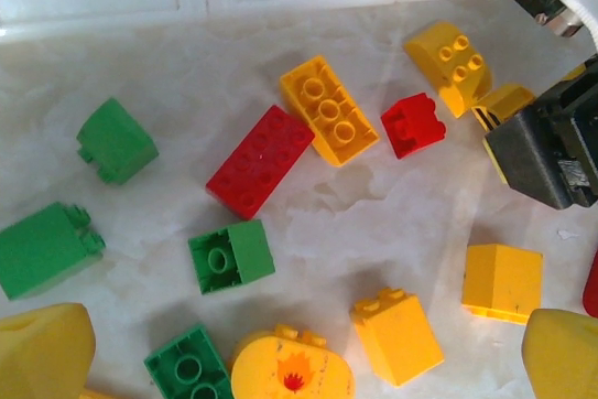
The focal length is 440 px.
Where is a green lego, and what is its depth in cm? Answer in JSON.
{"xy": [115, 140], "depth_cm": 22.5}
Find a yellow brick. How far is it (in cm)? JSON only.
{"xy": [391, 322], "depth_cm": 23.1}
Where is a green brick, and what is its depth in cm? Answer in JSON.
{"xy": [53, 244], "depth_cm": 20.5}
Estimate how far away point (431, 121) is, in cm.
26.2
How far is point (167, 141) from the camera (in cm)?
25.8
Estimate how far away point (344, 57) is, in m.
0.294
